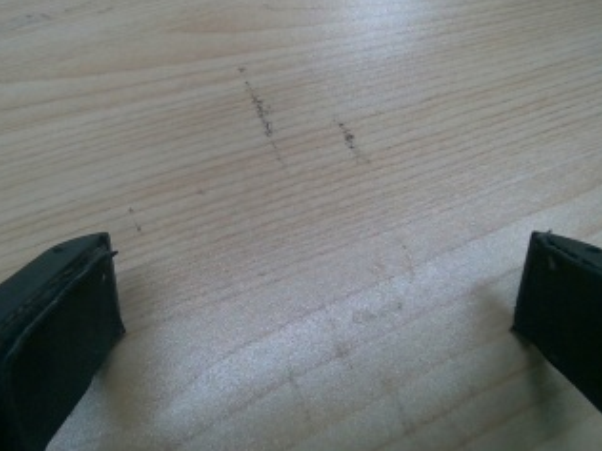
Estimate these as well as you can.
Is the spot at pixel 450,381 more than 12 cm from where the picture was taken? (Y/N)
N
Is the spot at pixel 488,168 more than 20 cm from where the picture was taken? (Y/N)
N
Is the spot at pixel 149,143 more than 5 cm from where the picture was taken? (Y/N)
Y
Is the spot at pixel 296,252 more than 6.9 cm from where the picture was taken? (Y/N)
Y
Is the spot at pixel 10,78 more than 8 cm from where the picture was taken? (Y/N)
Y
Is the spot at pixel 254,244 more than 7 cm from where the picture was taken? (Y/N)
Y
